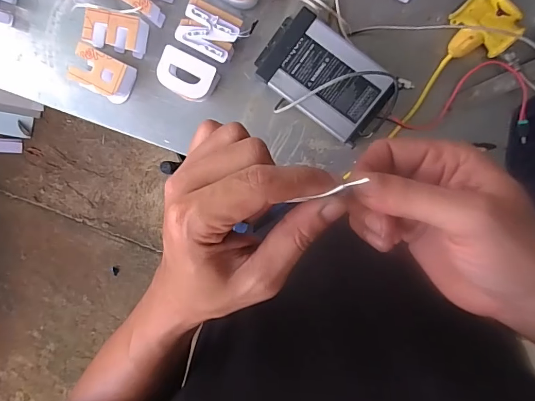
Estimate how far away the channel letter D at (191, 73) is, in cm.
58.5
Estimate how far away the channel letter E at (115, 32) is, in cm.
57.9
